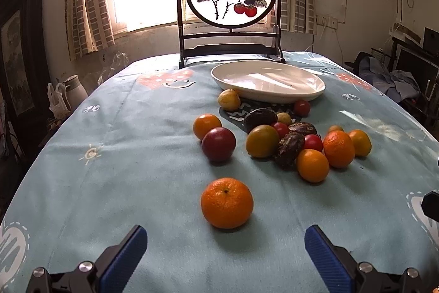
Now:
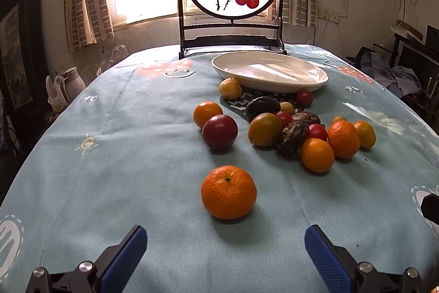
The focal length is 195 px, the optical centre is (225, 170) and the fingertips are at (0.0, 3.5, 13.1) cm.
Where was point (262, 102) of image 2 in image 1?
[259, 114]
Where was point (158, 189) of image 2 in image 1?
[161, 199]
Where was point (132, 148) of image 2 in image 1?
[135, 159]
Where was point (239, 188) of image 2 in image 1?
[237, 200]
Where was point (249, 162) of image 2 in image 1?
[247, 173]
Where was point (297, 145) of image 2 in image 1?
[293, 156]
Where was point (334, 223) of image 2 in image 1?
[328, 232]
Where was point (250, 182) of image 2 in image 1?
[247, 194]
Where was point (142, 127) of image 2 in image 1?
[144, 138]
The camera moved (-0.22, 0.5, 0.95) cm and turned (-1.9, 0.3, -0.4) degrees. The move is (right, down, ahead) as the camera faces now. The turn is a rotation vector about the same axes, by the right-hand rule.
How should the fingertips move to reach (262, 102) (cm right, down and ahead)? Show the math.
Same point in image 1: (259, 114)
Lens distortion: small
With the camera's turn undone = (259, 114) rotated by (1.9, -0.3, 0.4) degrees = (259, 107)
Shift in y = 107 - 102 = 5 px, too small to triangulate
Depth by eye ~ 23.3 cm
Right of the camera ~ 4.7 cm
Down from the camera ~ -8.6 cm
From the fingertips = (right, down, depth) - fingertips = (4.7, -8.6, 23.3) - (0.0, 3.5, 13.1) = (4.7, -12.1, 10.2) cm
Is that point where the fingertips would close? no
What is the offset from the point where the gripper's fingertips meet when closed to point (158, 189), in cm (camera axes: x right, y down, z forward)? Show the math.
Same point in image 1: (161, 199)
Lens distortion: small
With the camera's turn undone = (161, 199) rotated by (1.9, -0.3, 0.4) degrees = (160, 192)
Shift in y = 192 - 189 = 3 px, too small to triangulate
Depth by eye ~ 18.0 cm
Right of the camera ~ -6.5 cm
Down from the camera ~ 1.8 cm
From the fingertips = (right, down, depth) - fingertips = (-6.5, 1.8, 18.0) - (0.0, 3.5, 13.1) = (-6.5, -1.7, 4.9) cm
Is that point where the fingertips would close? no
